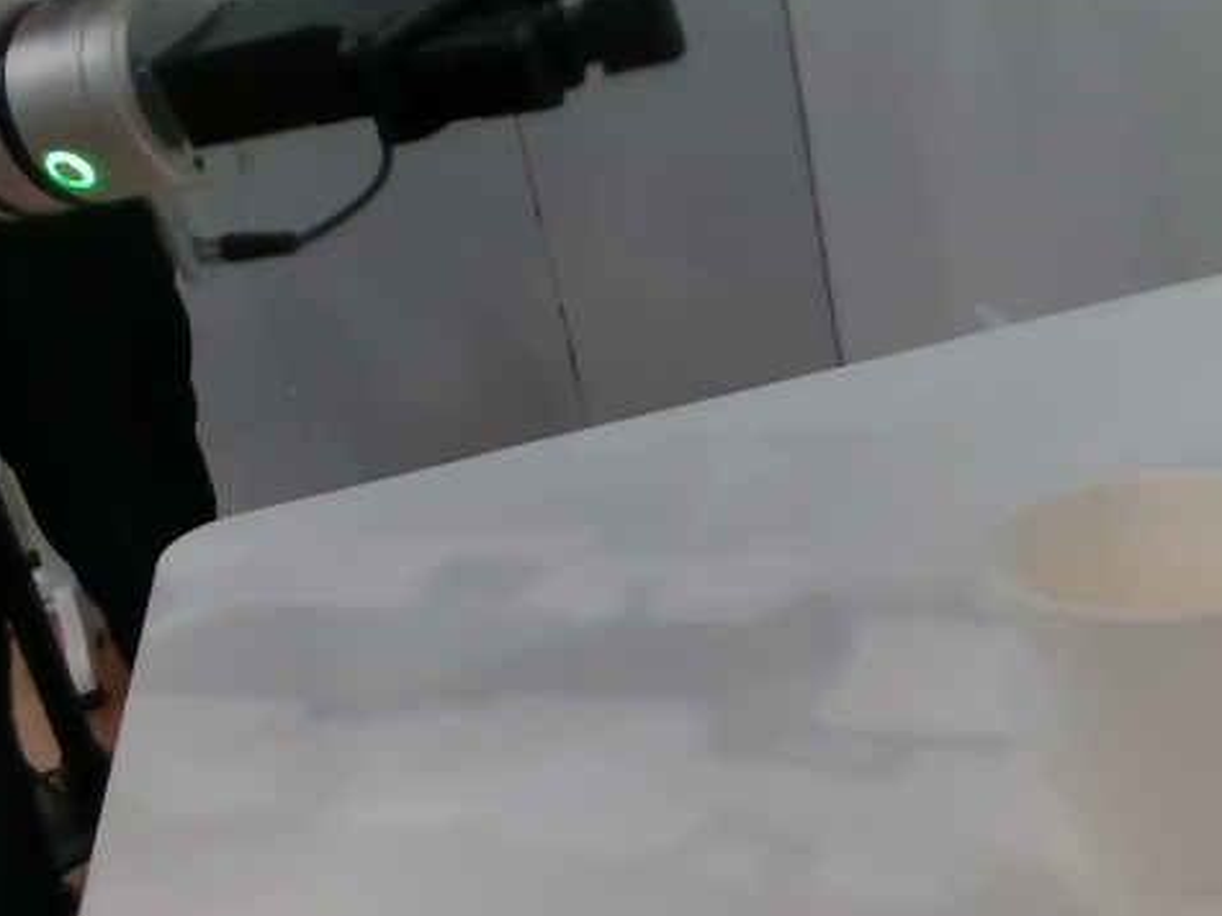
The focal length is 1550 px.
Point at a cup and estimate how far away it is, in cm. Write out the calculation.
Pixel: (1156, 585)
Edge pixels: (1110, 870), (1170, 471)
Apparent size = √((1170 - 1110)² + (870 - 471)²) = 403 px
Actual size ≈ 10.0 cm
Depth = focal length · actual size / apparent size = 1550 · 10.0 / 403 = 38.5 cm
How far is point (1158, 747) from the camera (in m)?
0.36
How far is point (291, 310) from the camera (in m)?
1.79
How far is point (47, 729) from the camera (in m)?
1.75
